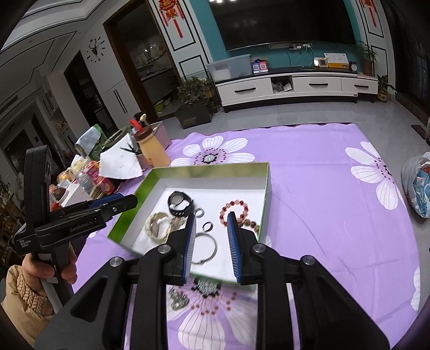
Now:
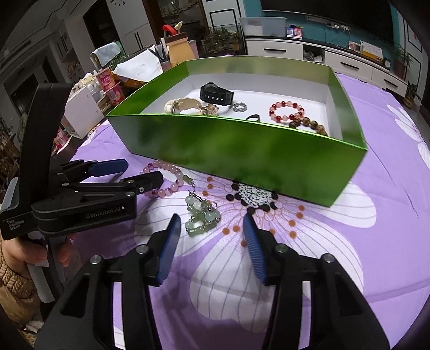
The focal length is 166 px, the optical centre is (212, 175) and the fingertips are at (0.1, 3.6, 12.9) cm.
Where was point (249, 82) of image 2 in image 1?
[206, 183]
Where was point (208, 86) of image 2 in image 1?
[174, 195]
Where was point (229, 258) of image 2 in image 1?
[195, 320]
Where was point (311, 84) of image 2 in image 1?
[255, 179]
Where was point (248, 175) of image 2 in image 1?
[203, 276]
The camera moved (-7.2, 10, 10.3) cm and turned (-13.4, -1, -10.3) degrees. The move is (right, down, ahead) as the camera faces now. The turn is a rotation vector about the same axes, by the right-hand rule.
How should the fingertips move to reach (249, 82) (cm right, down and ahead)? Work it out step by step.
In image 1: (206, 183)
Lens distortion: too large to triangulate
Depth by eye ≈ 26.4 cm
Right of the camera ≈ 6.7 cm
Down from the camera ≈ -16.9 cm
From the fingertips = (right, down, depth) - fingertips = (6.7, -16.9, 26.4) - (0.1, 3.6, 12.9) = (6.6, -20.5, 13.5) cm
Is that point where the fingertips would close? no
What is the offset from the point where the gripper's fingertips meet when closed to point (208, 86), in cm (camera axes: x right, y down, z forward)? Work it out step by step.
In image 1: (174, 195)
Lens distortion: too large to triangulate
Depth by eye ≈ 25.9 cm
Right of the camera ≈ -0.7 cm
Down from the camera ≈ -15.4 cm
From the fingertips = (right, down, depth) - fingertips = (-0.7, -15.4, 25.9) - (0.1, 3.6, 12.9) = (-0.8, -19.0, 13.0) cm
Is that point where the fingertips would close? no
